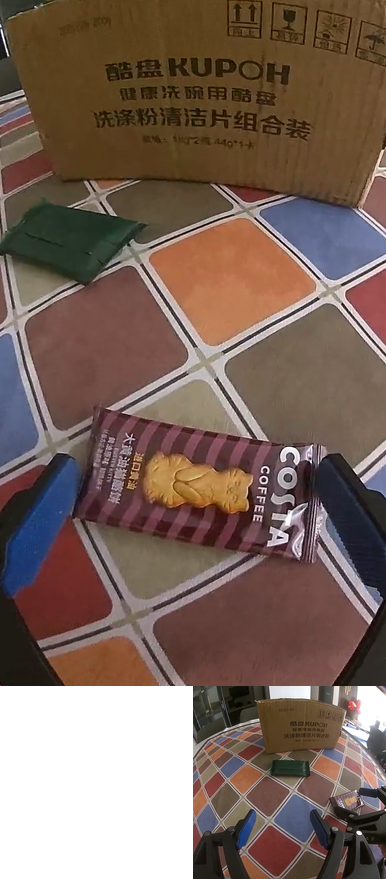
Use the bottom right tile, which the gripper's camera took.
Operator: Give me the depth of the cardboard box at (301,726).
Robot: 7.7 inches
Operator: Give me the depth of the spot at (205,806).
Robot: 6.0 inches
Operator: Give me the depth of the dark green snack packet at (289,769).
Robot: 8.0 inches
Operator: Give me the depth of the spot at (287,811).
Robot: 6.2 inches
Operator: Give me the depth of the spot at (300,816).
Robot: 6.0 inches
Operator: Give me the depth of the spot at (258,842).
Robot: 4.8 inches
